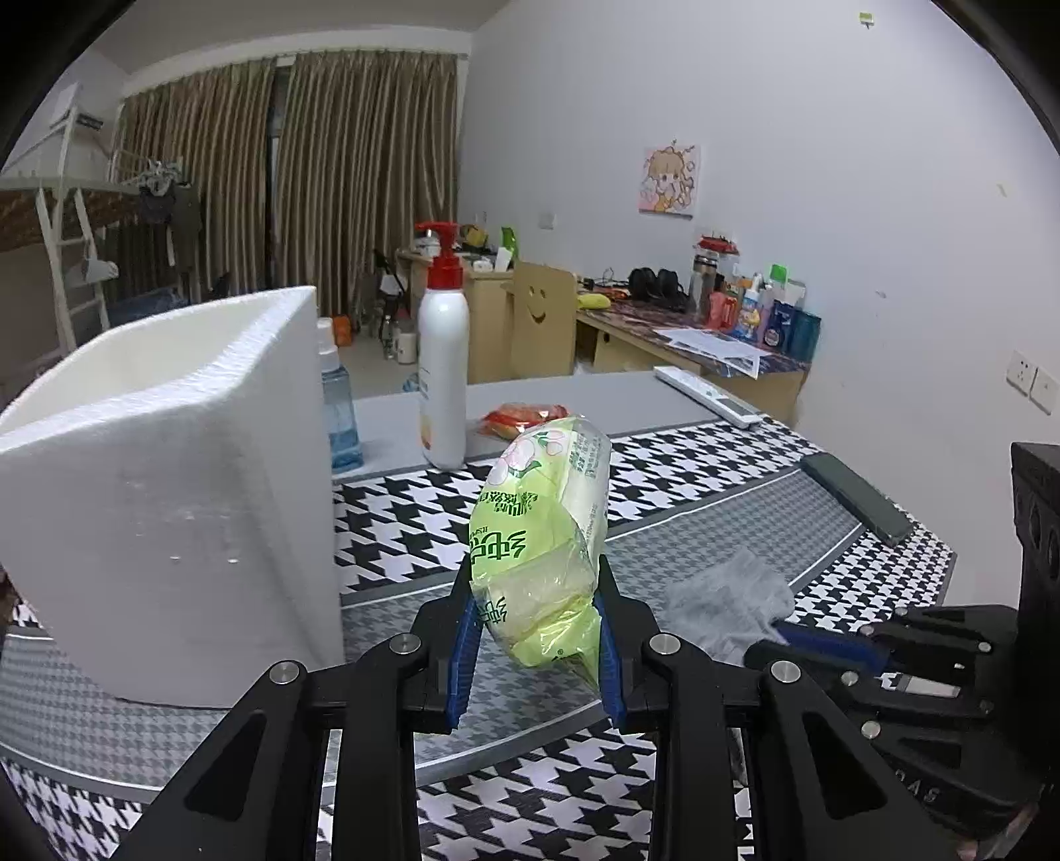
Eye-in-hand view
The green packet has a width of 36 millimeters.
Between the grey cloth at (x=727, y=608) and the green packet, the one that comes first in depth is the green packet.
